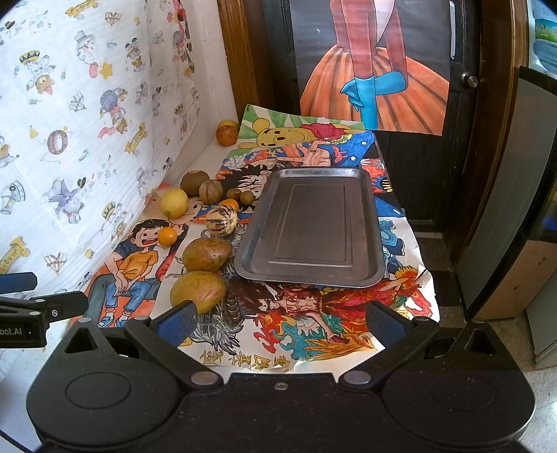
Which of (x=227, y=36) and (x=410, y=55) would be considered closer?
(x=227, y=36)

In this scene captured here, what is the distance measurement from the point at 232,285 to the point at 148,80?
16.35 inches

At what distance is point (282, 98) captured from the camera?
886 mm

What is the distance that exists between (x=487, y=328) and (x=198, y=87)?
0.77m

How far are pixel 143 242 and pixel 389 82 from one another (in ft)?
3.05

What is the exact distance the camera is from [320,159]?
0.55 metres

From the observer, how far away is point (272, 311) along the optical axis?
1.009 ft

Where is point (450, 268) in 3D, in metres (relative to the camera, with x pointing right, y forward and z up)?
(0.797, 1.035, -0.127)

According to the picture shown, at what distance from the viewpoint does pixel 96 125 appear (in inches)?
11.68

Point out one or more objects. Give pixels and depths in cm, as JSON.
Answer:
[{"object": "striped melon", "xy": [221, 220], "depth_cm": 38.7}, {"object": "brownish mango", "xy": [206, 254], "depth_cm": 33.4}, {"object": "bare metal tray", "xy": [313, 227], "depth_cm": 41.2}, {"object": "lemon", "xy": [173, 203], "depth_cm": 44.6}, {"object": "painted poster", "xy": [372, 70], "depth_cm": 74.5}, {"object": "green-yellow mango", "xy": [197, 292], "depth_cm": 28.8}]

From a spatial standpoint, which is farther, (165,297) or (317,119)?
(317,119)

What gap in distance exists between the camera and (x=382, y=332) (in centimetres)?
10.2

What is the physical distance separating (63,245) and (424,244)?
135.5cm

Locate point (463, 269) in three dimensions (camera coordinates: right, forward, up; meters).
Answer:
(0.783, 0.916, -0.120)

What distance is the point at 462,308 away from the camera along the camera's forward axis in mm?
879

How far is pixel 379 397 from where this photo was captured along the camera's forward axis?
1.90 inches

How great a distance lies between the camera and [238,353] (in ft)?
0.85

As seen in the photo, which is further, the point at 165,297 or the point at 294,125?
the point at 294,125
